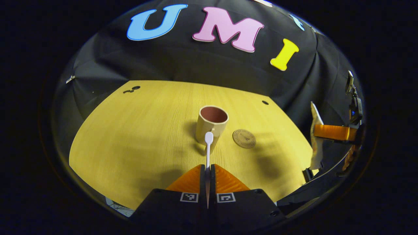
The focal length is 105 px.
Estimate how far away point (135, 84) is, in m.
0.530
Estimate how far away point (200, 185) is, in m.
0.085
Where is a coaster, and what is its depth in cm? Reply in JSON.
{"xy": [244, 139], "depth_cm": 34.1}
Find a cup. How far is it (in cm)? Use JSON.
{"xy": [211, 125], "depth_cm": 23.1}
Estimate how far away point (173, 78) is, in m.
0.583
